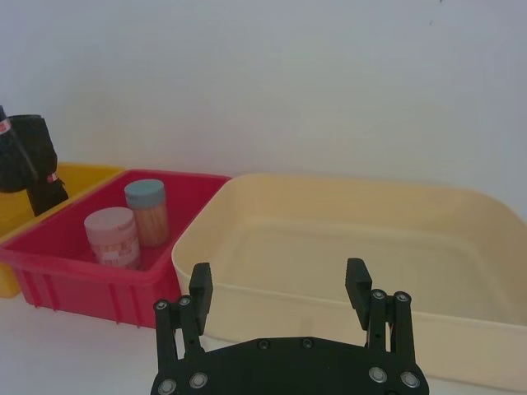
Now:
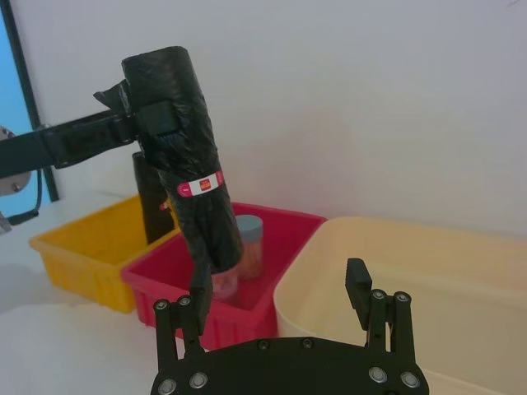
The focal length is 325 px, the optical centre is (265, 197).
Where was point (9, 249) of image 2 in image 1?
out of view
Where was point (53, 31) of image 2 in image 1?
out of view
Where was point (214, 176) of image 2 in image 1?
moved
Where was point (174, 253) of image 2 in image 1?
[66, 226]
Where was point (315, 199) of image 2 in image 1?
[220, 158]
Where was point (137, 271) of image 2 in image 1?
[18, 250]
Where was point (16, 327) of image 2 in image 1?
out of view
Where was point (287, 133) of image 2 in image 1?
[184, 91]
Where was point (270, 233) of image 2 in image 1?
[175, 196]
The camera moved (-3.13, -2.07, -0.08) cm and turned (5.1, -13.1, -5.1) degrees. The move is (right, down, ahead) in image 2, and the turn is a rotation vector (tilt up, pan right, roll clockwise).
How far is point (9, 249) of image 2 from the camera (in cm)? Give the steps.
In image 1: out of view, so can't triangulate
Depth by eye: about 52.1 cm
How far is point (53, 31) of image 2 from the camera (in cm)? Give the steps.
In image 1: out of view, so can't triangulate
Depth by eye: about 68.0 cm
